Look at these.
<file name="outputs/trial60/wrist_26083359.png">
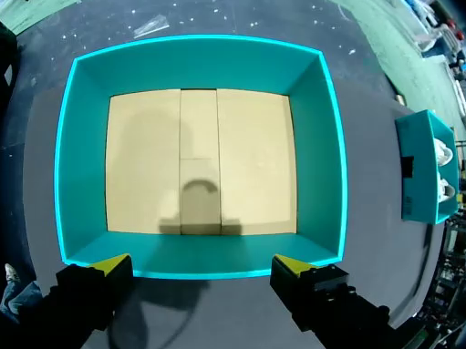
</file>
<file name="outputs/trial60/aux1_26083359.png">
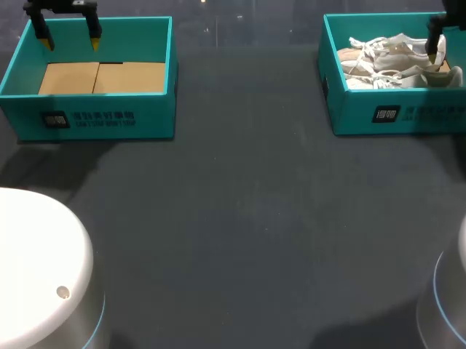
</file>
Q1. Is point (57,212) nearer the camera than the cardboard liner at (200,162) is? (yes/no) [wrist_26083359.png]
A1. Yes.

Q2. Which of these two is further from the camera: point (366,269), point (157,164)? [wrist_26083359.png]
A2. Point (366,269).

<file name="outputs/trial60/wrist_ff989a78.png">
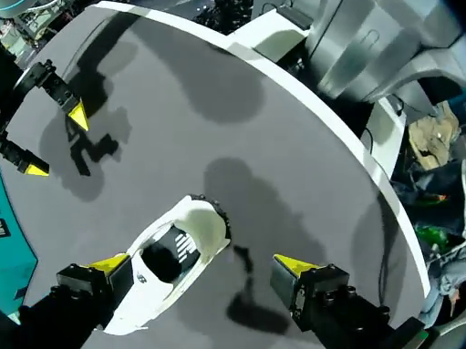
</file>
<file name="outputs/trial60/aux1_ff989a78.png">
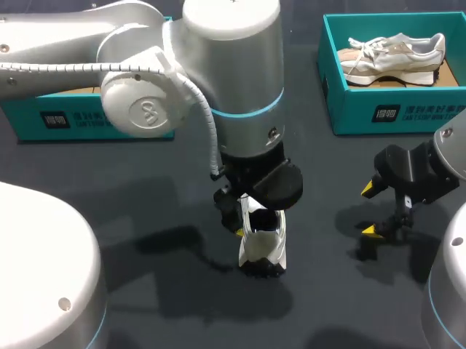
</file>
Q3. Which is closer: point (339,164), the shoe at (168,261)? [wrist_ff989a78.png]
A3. The shoe at (168,261).

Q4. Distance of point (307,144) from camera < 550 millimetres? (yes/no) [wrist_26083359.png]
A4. Yes.

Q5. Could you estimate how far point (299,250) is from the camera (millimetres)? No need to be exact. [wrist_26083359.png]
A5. 247 millimetres.

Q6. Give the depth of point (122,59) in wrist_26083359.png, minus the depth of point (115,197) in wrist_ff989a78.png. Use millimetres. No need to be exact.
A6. -57 millimetres.

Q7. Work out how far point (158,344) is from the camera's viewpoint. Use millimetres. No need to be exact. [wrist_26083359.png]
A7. 288 millimetres.

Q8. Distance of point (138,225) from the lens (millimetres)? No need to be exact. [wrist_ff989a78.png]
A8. 267 millimetres.

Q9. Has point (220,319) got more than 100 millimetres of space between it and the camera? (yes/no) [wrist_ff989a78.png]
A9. Yes.

